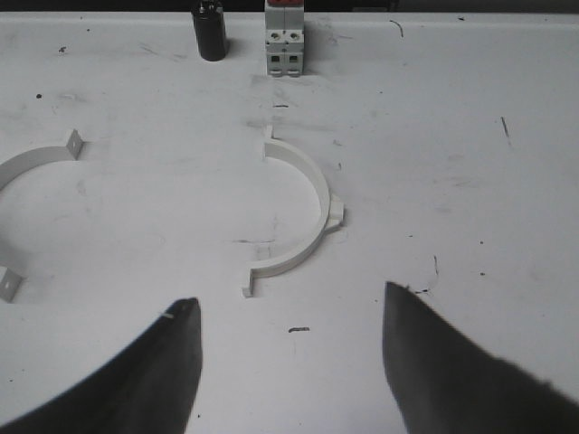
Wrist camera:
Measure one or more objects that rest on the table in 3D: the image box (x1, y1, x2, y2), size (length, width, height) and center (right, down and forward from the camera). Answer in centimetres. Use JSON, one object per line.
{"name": "white curved bracket", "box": [242, 126, 344, 297], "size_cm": [13.9, 7.2, 1.8], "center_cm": [0.6, -0.3, 36.1]}

